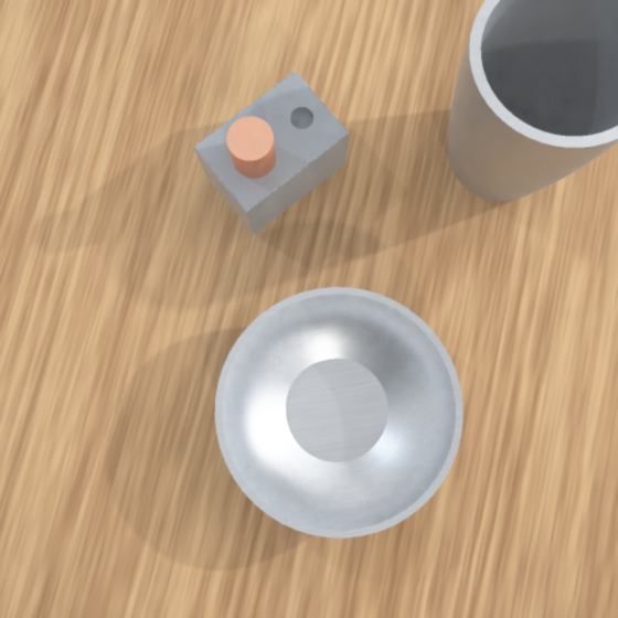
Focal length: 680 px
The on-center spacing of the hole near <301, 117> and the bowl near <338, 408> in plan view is 0.135m.
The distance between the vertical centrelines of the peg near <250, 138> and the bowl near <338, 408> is 0.121m.
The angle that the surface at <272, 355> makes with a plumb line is 50°.
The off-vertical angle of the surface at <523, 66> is 8°.
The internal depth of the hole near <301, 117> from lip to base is 0.005m.
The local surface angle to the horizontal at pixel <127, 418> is 0°.
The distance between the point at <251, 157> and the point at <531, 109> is 0.154m.
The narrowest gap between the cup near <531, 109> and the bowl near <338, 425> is 0.070m.
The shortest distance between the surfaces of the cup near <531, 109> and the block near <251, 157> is 0.047m.
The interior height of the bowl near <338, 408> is 0.030m.
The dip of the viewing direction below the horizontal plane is 81°.
